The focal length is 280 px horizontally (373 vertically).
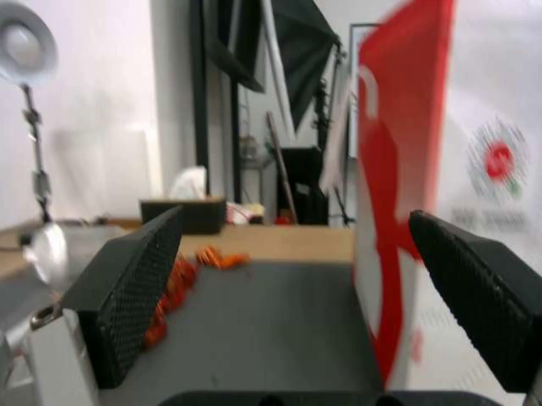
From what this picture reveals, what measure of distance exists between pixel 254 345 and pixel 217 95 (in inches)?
39.07

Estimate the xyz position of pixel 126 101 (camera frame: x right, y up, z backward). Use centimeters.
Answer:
(-46.4, 24.6, -86.1)

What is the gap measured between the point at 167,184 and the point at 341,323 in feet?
2.34

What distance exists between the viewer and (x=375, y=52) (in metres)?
0.26

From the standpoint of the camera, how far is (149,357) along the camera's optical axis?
36.6 centimetres

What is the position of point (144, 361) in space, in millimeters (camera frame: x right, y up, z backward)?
(-170, -155, -360)

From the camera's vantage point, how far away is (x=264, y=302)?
0.48 metres

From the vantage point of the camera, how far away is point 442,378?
0.21 m

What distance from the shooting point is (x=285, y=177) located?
9.176 ft

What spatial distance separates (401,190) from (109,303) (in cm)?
21.9

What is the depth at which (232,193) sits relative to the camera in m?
1.54

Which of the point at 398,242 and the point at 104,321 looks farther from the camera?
the point at 398,242

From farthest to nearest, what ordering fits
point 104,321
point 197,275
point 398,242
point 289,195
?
1. point 289,195
2. point 197,275
3. point 398,242
4. point 104,321

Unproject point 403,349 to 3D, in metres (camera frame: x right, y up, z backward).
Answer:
(0.108, -0.090, -0.227)

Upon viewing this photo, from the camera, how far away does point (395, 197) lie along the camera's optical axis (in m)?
0.24

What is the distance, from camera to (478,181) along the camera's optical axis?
0.627 feet

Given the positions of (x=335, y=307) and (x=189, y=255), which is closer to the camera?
(x=335, y=307)

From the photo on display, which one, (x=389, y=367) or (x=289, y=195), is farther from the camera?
(x=289, y=195)

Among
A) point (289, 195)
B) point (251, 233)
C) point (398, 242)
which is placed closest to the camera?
point (398, 242)

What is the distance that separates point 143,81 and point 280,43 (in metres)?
0.67

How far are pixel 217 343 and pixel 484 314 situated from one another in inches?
14.25

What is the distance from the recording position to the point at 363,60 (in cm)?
29.6

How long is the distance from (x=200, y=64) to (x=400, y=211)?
0.87 meters
